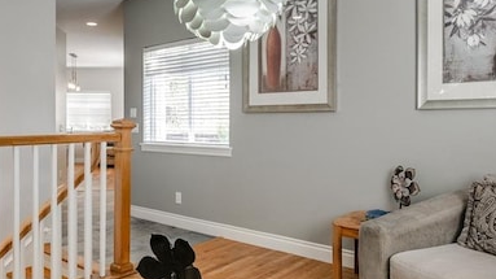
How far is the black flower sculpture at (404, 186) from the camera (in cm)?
275.8
